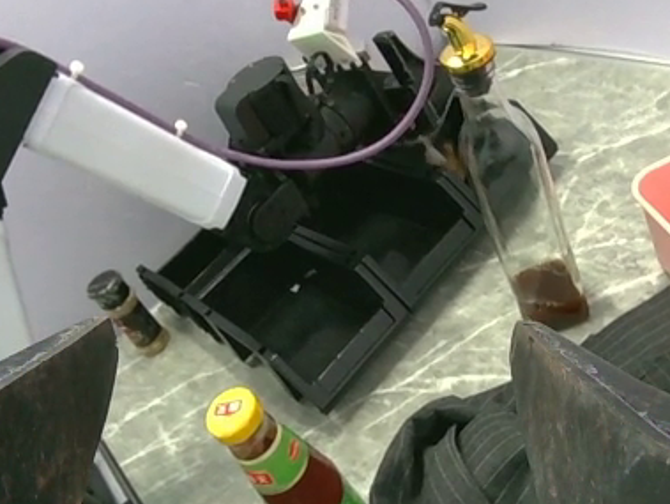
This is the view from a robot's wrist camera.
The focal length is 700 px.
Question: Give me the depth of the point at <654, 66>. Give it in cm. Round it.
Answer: 78 cm.

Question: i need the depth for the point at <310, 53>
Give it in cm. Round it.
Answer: 64 cm.

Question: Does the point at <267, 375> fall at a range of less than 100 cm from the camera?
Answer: Yes.

